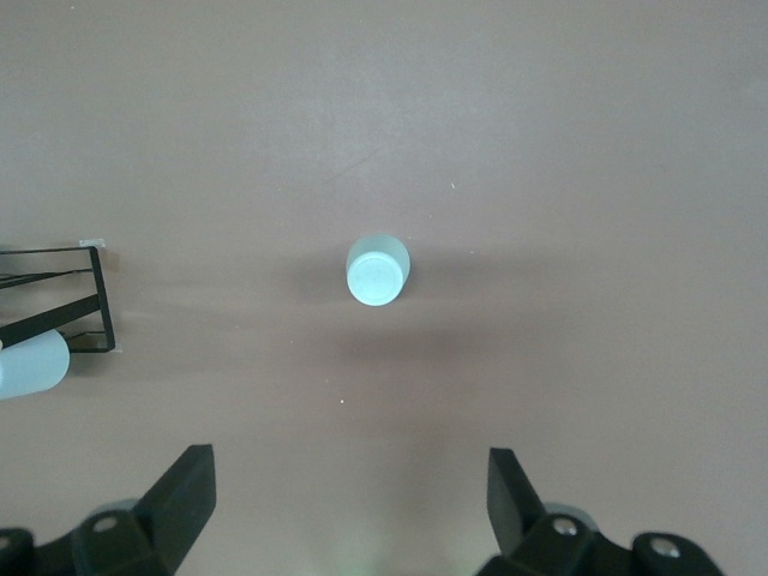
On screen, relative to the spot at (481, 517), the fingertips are higher.
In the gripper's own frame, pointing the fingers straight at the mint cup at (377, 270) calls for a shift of 0.4 centimetres to the right and 4.4 centimetres up.
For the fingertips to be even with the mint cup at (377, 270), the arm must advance 30.8 centimetres.
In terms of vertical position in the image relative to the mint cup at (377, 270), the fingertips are further down.
